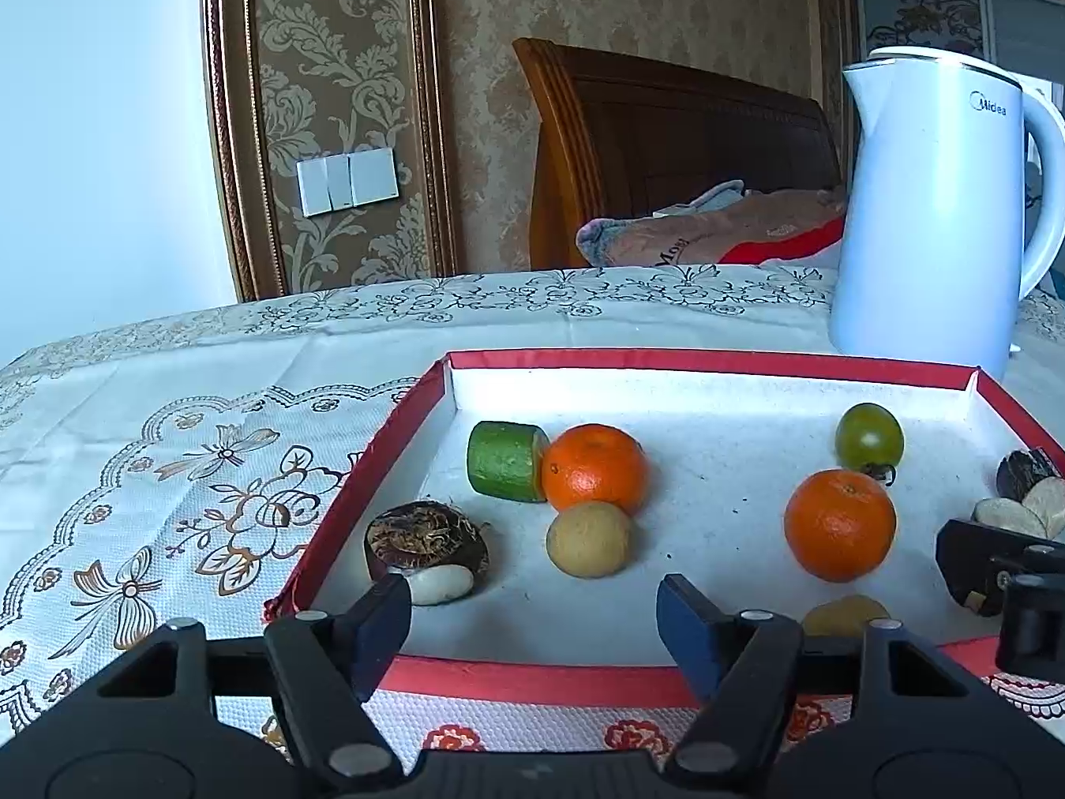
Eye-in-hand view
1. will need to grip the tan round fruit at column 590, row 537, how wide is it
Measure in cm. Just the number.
3.0
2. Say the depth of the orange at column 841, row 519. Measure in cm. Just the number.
18.7
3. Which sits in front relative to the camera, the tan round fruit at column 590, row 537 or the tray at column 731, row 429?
tan round fruit
